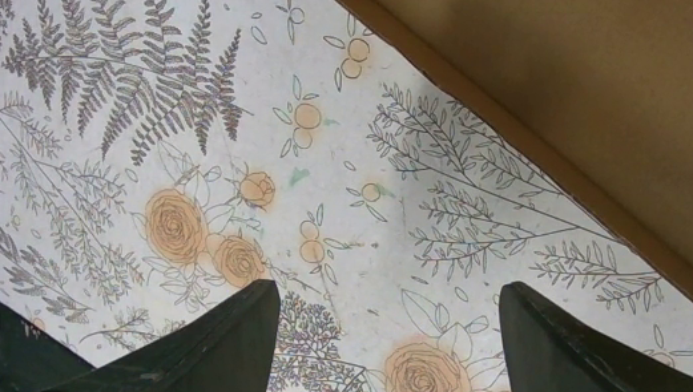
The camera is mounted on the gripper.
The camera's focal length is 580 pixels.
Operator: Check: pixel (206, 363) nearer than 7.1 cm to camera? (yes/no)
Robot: no
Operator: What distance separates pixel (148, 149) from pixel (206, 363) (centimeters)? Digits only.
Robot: 22.4
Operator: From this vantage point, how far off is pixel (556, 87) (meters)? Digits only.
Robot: 0.203
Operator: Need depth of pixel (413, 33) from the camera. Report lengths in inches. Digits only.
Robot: 8.7
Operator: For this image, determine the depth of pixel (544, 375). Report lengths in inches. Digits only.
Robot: 4.0
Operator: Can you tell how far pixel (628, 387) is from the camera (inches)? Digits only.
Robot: 2.9
